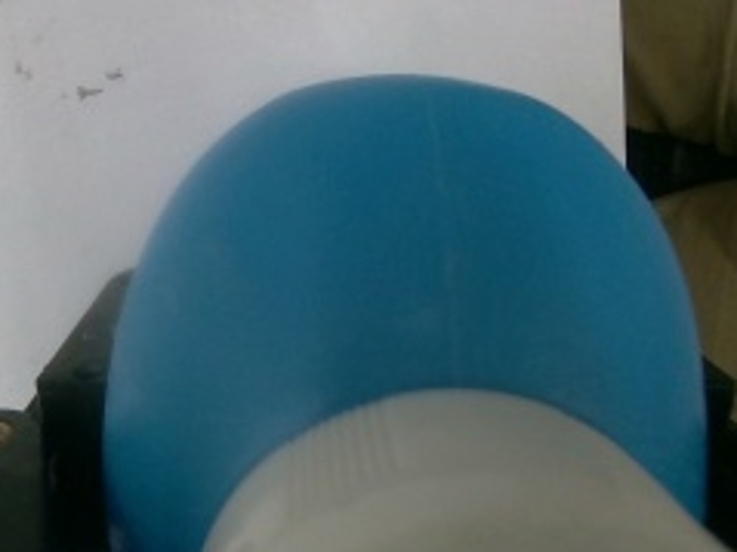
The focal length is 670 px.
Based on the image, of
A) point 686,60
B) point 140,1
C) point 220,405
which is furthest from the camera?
point 686,60

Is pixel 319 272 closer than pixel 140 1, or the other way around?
pixel 319 272

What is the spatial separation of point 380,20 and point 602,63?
68mm

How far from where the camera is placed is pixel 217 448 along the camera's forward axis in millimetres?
74

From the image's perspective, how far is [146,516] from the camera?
77 mm

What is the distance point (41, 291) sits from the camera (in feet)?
0.667

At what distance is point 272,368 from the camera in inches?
2.91

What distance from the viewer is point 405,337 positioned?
0.247 ft

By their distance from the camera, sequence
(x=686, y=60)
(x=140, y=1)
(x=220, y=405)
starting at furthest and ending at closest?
(x=686, y=60) > (x=140, y=1) > (x=220, y=405)

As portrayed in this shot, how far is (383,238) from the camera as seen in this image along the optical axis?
7.8 cm

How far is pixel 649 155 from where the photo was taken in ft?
1.377

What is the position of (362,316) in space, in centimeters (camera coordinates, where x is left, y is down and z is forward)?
(0.1, 0.4, 7.5)

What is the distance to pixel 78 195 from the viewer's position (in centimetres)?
19.8

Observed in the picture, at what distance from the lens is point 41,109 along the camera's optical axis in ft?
0.625

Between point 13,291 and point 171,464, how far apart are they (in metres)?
0.156

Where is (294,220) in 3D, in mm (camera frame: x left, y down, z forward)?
(9, -7, 78)

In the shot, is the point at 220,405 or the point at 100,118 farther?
the point at 100,118

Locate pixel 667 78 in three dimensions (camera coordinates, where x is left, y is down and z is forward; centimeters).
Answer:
(-15.4, -10.3, 36.6)

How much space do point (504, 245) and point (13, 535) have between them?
0.199 feet

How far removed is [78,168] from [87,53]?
1.34 inches

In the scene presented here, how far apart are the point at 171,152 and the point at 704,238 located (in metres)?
0.308

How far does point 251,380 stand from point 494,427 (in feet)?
0.087

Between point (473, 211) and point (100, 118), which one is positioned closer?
point (473, 211)
